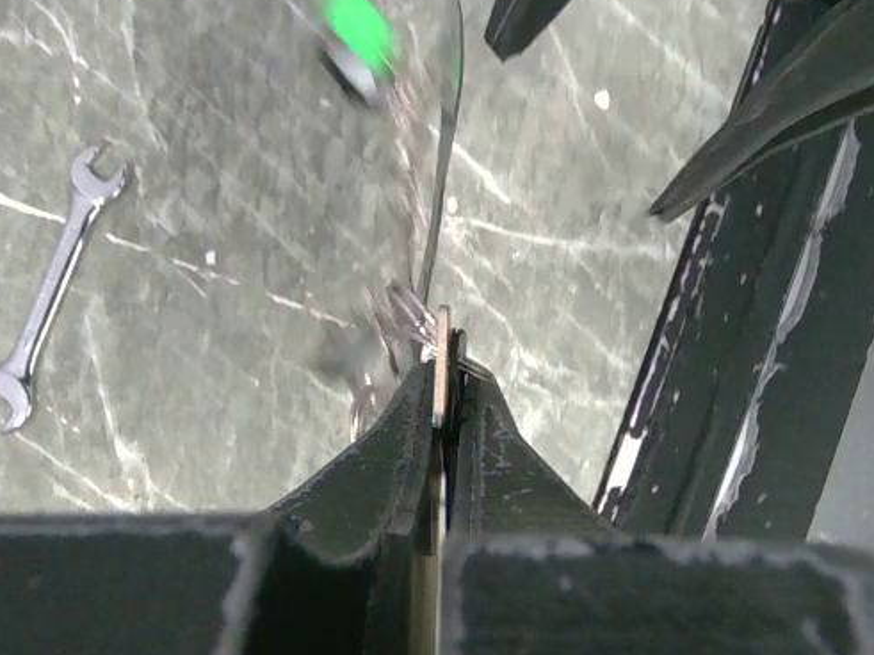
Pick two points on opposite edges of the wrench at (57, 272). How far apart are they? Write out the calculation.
Actual span ~ 13.9 cm
Edges: (3, 399), (99, 176)
Span in pixels = sqrt((99 - 3)**2 + (399 - 176)**2) = 243 px
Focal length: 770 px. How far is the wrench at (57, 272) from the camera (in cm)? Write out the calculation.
Depth = focal length * actual span / span in pixels = 770 * 13.9 / 243 = 44.0 cm
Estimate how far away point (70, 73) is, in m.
0.446
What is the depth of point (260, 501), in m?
0.440
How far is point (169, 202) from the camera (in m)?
0.444
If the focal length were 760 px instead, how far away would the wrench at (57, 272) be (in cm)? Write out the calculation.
Depth = focal length * actual span / span in pixels = 760 * 13.9 / 243 = 43.5 cm
